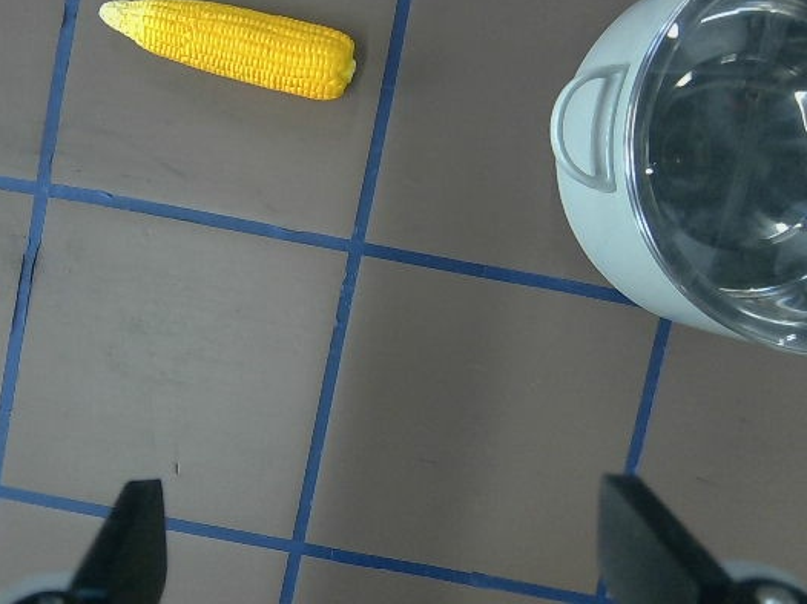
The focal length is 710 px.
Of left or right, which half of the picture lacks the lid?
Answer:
Left
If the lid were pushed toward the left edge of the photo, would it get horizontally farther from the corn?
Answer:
No
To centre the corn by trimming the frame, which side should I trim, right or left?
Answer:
Right
